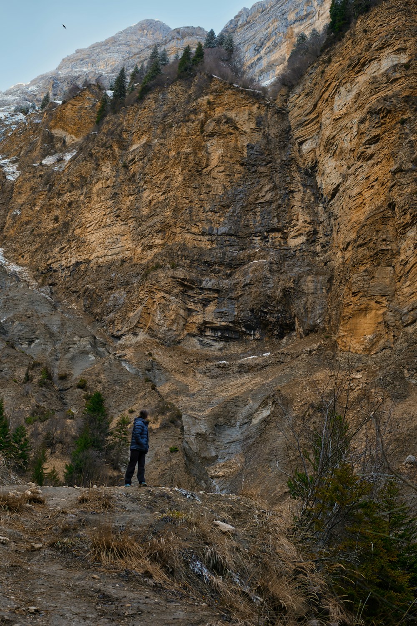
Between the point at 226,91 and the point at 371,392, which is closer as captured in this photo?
the point at 371,392

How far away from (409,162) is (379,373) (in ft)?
34.4

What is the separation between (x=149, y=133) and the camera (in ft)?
139

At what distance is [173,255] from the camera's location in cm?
3334

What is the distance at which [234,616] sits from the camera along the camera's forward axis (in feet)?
14.1

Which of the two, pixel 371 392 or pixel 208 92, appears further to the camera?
pixel 208 92

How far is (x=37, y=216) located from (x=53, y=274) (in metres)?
8.65

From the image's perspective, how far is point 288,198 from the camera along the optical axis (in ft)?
110

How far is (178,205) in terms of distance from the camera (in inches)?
1394

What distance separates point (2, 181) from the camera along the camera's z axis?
170ft

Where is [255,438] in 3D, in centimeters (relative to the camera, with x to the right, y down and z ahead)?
(196, 519, 1947)

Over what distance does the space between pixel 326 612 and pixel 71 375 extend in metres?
25.4

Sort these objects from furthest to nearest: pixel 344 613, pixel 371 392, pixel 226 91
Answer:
pixel 226 91 → pixel 371 392 → pixel 344 613

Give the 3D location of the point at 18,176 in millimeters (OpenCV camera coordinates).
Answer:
(-20234, -14513, 50250)

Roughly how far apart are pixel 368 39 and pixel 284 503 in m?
28.7

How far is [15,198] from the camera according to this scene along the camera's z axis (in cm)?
4881

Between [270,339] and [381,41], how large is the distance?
18801mm

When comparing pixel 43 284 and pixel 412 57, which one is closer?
pixel 412 57

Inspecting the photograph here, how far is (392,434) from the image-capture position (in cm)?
1311

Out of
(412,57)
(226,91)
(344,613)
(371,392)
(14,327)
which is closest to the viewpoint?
(344,613)

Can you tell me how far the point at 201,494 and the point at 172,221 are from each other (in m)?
29.2

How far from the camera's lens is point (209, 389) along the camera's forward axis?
25891 mm

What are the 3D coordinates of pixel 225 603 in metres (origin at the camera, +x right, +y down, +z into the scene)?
(0.16, 2.81, 4.55)
